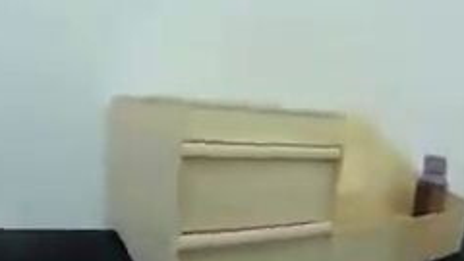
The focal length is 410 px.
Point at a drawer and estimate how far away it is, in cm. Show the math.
Location: (236, 186)
Edge pixels: (260, 145), (260, 227)
Apparent size = 227 - 145 = 82 px
Real size ≈ 5.9 cm
Distance from the camera = focal length · real size / apparent size = 410 · 5.9 / 82 = 29.5 cm
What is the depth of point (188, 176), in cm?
25.0
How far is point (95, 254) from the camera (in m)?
0.345
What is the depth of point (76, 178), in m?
0.399
